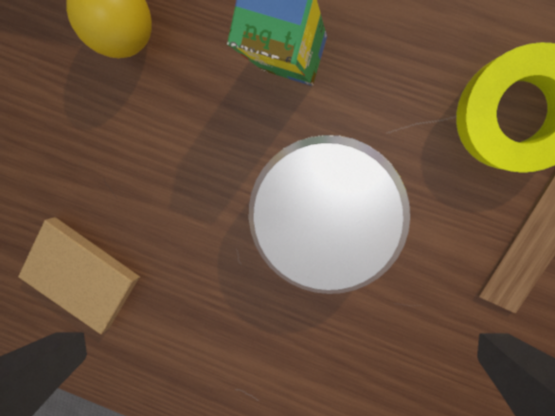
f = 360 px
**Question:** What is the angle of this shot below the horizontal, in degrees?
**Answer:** 74 deg

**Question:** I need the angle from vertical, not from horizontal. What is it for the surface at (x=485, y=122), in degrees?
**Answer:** 90 deg

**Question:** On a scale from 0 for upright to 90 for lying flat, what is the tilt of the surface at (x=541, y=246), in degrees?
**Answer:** 90 deg

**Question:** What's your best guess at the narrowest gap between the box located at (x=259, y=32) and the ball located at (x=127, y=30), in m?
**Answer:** 0.06 metres

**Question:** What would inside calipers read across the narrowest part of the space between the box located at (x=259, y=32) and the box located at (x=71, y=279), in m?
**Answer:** 0.16 metres

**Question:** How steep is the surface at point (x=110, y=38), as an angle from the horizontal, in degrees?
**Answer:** 51 deg

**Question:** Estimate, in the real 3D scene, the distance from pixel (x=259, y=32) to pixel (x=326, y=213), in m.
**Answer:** 0.09 metres

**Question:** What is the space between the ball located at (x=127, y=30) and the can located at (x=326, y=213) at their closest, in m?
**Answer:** 0.09 metres

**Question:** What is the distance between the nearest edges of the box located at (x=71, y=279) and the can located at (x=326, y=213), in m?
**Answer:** 0.10 metres

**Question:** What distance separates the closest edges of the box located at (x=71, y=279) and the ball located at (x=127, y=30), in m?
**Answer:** 0.12 metres

